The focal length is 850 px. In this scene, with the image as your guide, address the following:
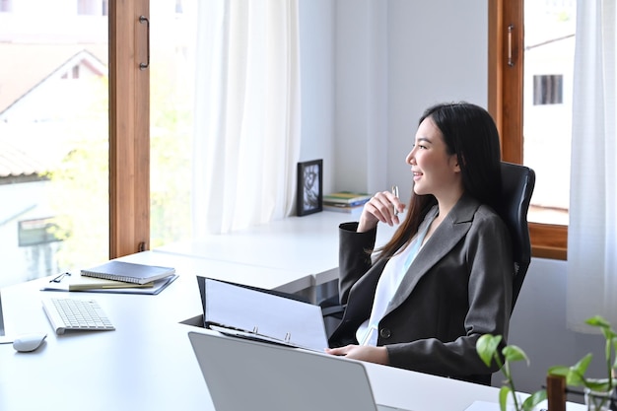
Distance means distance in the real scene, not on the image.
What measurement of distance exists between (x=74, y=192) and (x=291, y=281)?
0.86m

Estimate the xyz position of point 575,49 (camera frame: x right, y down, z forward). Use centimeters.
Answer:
(98, -57, 312)

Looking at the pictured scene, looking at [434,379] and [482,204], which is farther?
[482,204]

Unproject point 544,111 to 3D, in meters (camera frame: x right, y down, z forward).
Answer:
(0.98, -0.39, 3.52)

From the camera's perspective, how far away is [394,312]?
2.15m

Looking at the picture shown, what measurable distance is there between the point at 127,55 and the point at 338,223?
112 cm

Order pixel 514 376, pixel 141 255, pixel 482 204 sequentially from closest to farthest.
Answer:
pixel 482 204 → pixel 141 255 → pixel 514 376

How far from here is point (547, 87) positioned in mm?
3500

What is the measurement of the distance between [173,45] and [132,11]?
0.25 m

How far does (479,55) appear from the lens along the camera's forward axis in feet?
11.9

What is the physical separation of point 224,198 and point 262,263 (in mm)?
509

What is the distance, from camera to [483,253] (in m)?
2.02

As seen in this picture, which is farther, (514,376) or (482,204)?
(514,376)

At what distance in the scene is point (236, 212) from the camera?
3.30 meters

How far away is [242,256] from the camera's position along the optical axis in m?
2.87

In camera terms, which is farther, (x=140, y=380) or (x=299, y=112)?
(x=299, y=112)

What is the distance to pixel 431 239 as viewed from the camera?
217 cm

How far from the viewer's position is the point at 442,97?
12.3 feet

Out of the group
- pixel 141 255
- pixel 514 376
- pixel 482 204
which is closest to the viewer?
pixel 482 204

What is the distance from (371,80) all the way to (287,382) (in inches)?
110

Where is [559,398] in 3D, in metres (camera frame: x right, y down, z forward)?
(0.31, 0.24, 1.04)

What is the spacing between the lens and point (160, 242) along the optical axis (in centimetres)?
318

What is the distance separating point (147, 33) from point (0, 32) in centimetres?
55
